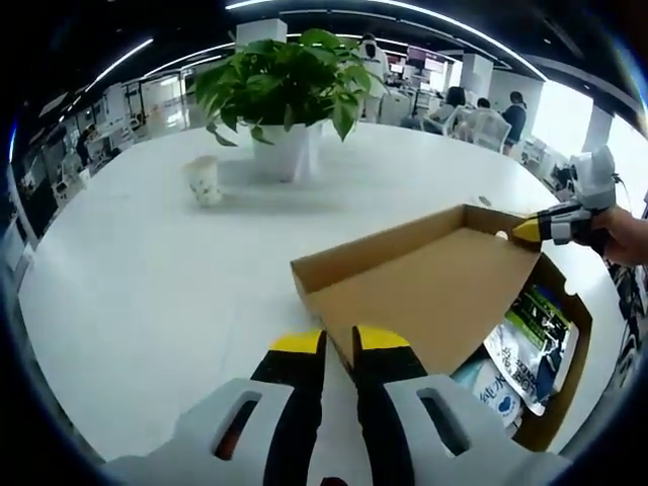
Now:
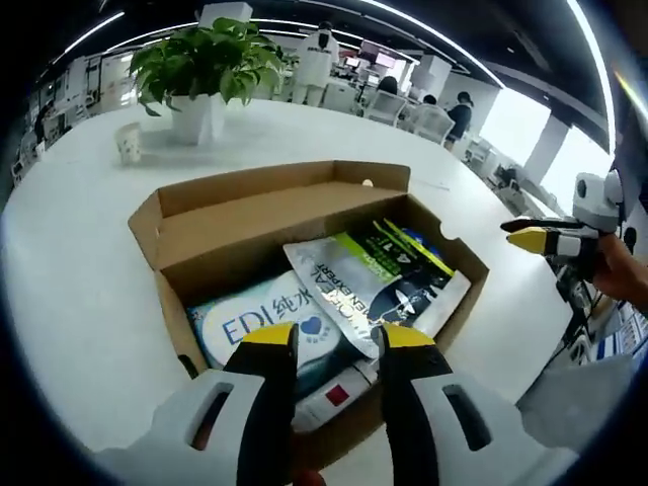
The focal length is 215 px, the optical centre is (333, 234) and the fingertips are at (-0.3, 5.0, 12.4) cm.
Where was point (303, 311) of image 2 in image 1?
[500, 394]
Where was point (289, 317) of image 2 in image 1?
[491, 404]
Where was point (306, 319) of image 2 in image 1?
[502, 400]
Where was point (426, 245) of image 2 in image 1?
[552, 301]
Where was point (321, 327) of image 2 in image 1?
[510, 403]
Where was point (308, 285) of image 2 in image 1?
[502, 370]
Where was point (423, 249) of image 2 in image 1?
[552, 307]
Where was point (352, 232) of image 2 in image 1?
[514, 306]
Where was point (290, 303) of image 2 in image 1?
[491, 391]
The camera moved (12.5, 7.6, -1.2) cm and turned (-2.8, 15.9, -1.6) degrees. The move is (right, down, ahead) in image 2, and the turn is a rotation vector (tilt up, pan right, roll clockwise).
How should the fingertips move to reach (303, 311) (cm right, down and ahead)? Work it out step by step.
In image 1: (500, 394)
Lens distortion: too large to triangulate
Depth ≈ 15.0 cm
Right of the camera ≈ -2.2 cm
Down from the camera ≈ 5.6 cm
Offset = (right, down, depth) - fingertips = (-2.2, 5.6, 15.0) - (-0.3, 5.0, 12.4) = (-1.9, 0.6, 2.6) cm
Would the fingertips close on that exact spot? no
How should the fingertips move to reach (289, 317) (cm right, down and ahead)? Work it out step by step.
In image 1: (491, 404)
Lens distortion: too large to triangulate
Depth ≈ 14.4 cm
Right of the camera ≈ -3.2 cm
Down from the camera ≈ 5.9 cm
Offset = (right, down, depth) - fingertips = (-3.2, 5.9, 14.4) - (-0.3, 5.0, 12.4) = (-2.9, 0.9, 2.0) cm
Would the fingertips close on that exact spot? no
